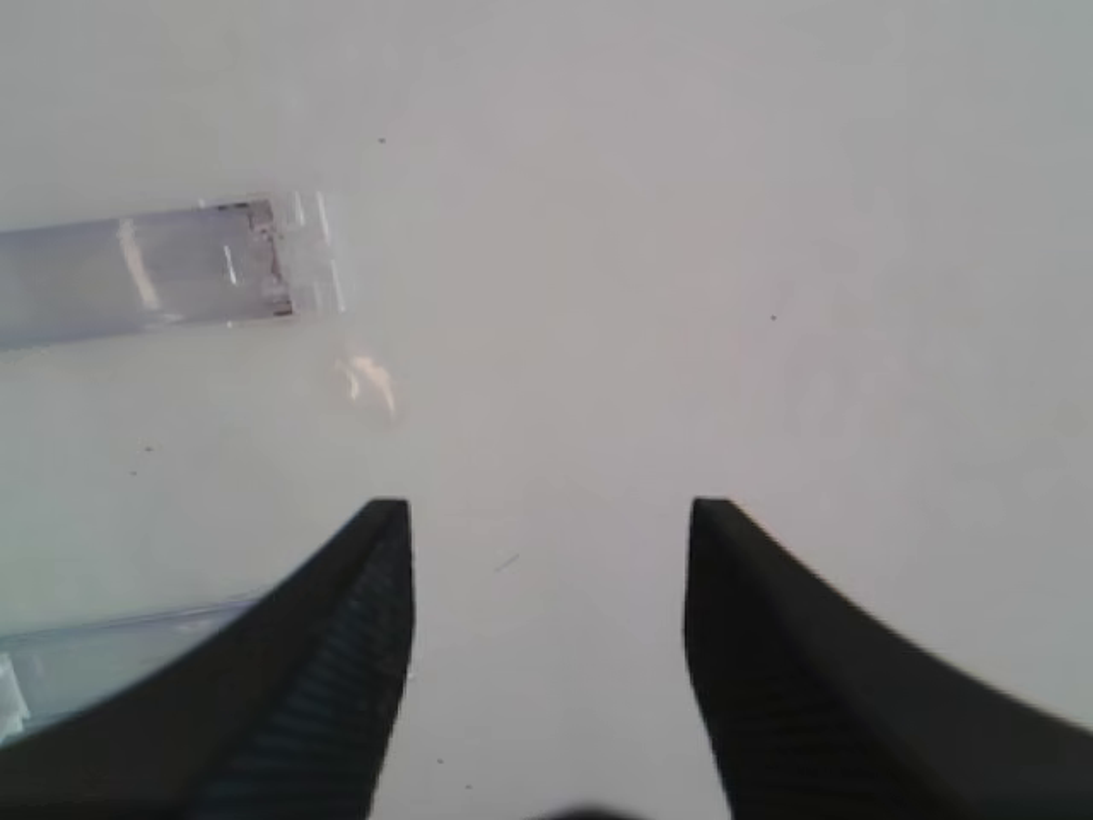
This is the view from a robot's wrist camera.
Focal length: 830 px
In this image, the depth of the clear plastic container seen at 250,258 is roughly 24.7 centimetres.
